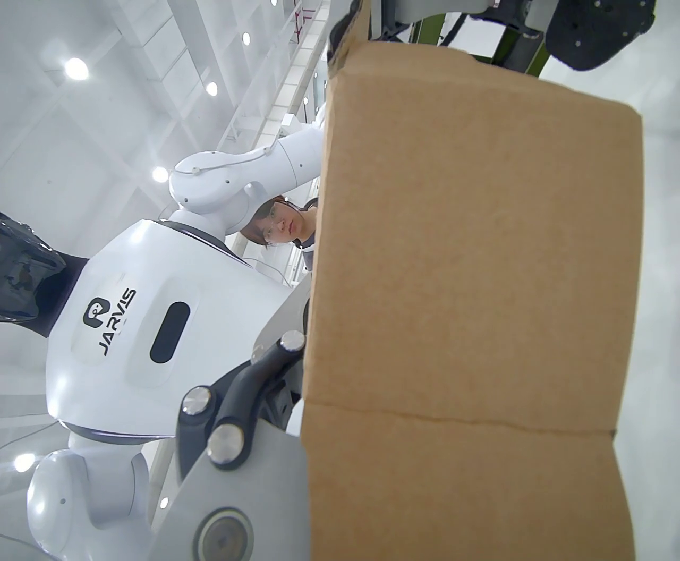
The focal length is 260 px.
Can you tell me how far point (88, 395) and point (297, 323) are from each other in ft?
1.040

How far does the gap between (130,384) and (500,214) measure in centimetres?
35.1

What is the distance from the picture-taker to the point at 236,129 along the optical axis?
508.7 cm

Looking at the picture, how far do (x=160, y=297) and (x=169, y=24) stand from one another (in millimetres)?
5300

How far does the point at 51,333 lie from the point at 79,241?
4.239m

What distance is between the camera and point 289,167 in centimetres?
43.5

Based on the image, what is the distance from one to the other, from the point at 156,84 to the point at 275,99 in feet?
8.610

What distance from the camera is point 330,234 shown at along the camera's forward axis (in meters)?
0.055

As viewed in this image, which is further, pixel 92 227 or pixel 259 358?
pixel 92 227

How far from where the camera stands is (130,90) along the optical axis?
3.458 m

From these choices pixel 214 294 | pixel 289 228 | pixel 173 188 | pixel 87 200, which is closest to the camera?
pixel 214 294

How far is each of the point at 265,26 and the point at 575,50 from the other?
7.025 m

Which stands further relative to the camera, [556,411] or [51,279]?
[51,279]

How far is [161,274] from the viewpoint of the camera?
293mm

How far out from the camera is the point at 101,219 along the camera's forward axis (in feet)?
11.200

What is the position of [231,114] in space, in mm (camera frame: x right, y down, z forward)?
(-1961, -3039, 4901)

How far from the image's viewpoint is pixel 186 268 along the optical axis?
0.313 metres

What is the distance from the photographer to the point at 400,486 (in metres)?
0.047

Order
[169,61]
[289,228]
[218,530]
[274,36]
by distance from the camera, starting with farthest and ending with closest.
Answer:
[274,36] > [169,61] > [289,228] > [218,530]

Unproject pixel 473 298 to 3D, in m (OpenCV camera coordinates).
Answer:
(0.030, 0.006, 0.052)

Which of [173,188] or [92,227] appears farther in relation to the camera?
[92,227]

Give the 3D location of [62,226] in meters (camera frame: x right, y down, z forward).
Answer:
(-3.427, -0.533, 3.041)

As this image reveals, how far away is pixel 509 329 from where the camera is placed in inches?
2.03
